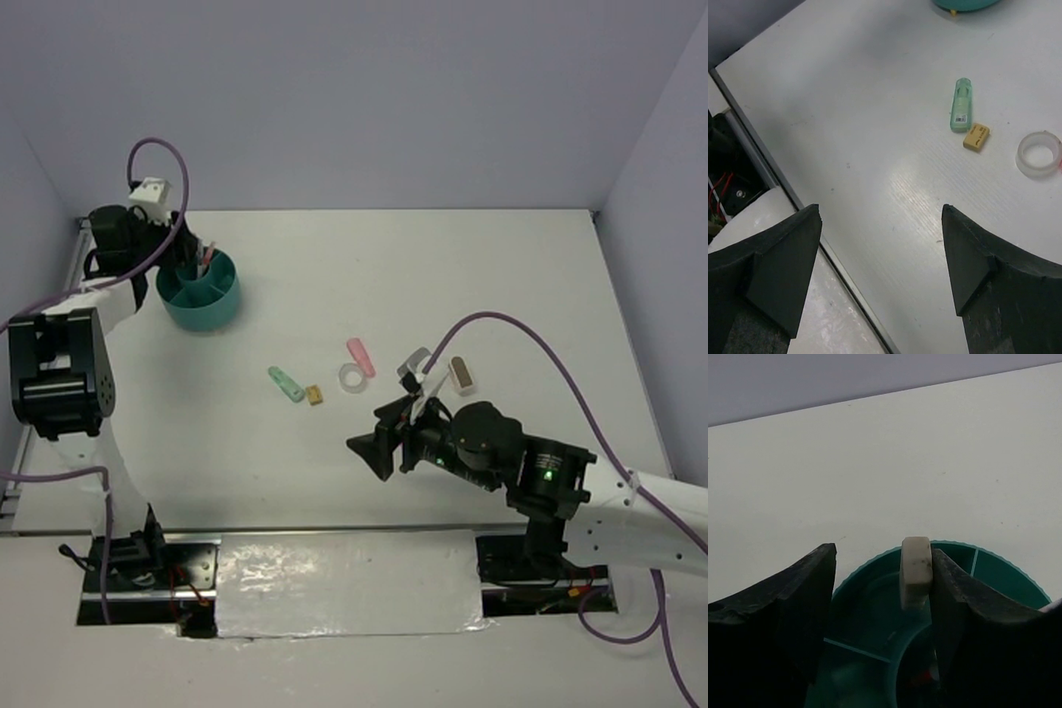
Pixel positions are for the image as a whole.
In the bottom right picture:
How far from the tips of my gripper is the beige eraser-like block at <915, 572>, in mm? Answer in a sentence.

From the fingertips, the distance to the beige eraser-like block at <915, 572> comes to 29 millimeters.

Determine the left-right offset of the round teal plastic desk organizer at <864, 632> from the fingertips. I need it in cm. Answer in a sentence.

To line the gripper up with the round teal plastic desk organizer at <864, 632>, it needs to move 1.1 centimeters left.

